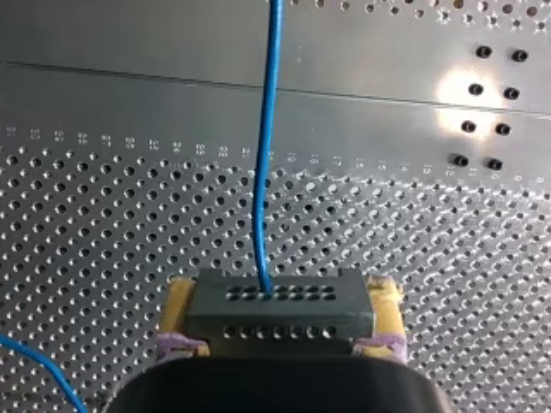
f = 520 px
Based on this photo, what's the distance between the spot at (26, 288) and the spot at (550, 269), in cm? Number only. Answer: 44.8
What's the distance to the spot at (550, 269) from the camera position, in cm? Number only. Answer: 44.4
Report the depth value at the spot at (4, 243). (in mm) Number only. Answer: 434
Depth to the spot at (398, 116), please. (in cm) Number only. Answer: 40.9
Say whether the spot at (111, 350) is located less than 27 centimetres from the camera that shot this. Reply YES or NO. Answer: NO
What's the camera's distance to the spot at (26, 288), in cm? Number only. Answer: 44.4
